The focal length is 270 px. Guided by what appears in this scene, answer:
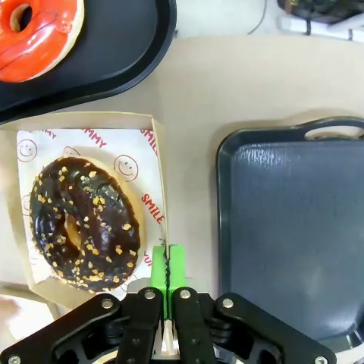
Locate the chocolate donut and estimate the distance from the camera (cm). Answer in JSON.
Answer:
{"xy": [105, 220], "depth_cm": 16.1}

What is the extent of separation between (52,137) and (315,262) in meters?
0.350

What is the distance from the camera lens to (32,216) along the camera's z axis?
17.3 centimetres

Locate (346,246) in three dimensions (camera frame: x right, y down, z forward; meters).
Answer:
(0.232, 0.088, 0.331)

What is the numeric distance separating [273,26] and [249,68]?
6.2cm

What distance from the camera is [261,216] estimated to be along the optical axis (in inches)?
12.54

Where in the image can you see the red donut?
(34, 46)

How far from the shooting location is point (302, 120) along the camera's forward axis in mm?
290

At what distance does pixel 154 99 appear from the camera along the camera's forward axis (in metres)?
0.289

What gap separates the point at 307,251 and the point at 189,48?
0.946 feet

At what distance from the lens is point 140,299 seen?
0.104 m

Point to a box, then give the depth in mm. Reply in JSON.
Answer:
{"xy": [75, 121], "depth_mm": 159}

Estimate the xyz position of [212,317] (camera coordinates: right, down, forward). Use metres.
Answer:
(0.013, 0.053, 0.100)

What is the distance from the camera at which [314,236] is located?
32.6 centimetres

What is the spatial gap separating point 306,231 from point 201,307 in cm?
26.6

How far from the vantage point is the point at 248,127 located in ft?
0.883

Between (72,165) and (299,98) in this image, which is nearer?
(72,165)

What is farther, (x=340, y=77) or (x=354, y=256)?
(x=354, y=256)

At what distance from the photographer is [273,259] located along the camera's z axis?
0.337 m

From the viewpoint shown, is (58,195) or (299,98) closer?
(58,195)
